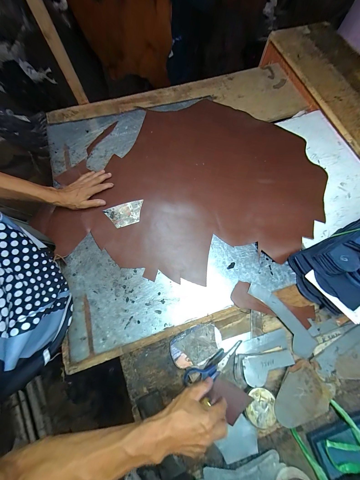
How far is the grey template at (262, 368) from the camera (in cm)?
42.8
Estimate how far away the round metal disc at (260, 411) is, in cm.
39.6
